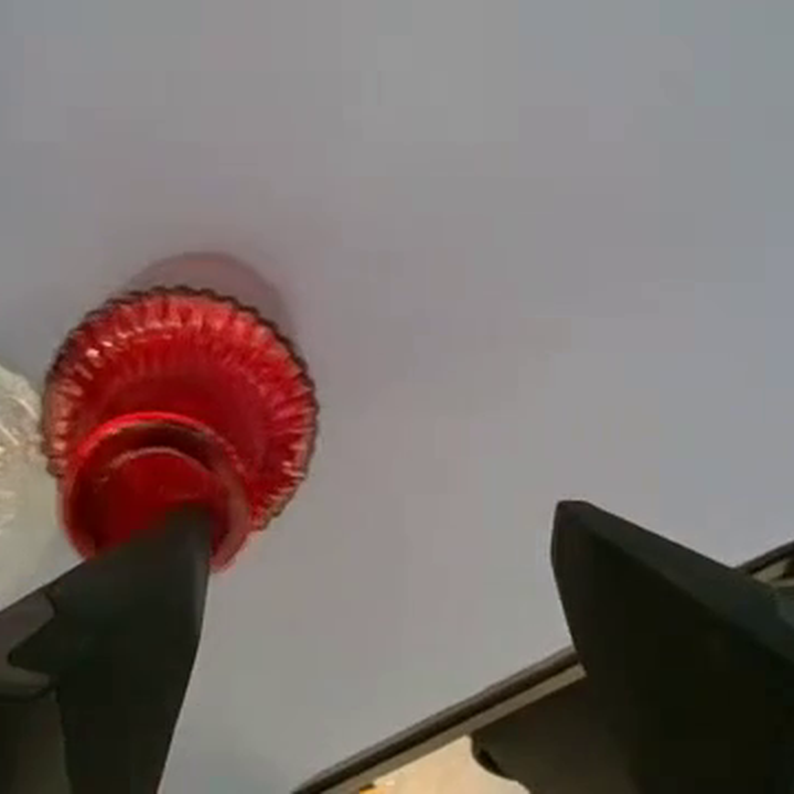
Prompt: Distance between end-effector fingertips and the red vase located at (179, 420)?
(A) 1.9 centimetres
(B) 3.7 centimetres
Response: B

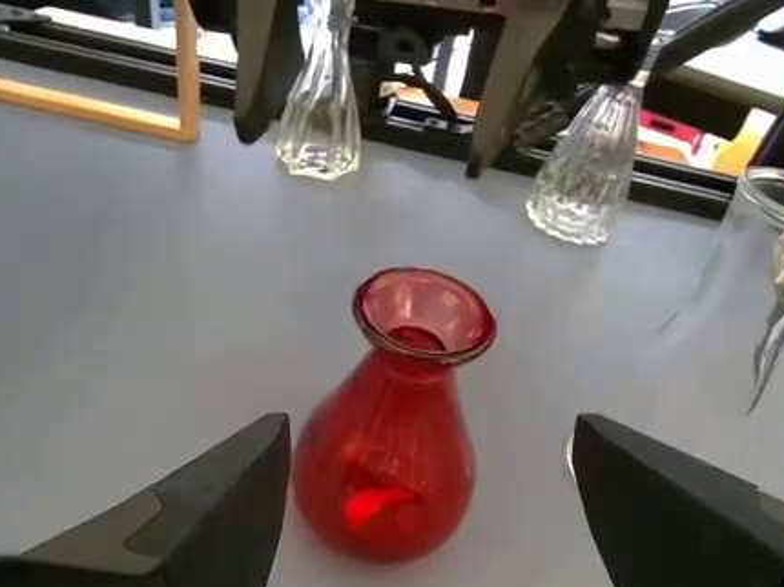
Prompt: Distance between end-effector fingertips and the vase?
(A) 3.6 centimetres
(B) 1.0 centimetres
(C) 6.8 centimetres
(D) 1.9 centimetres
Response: C

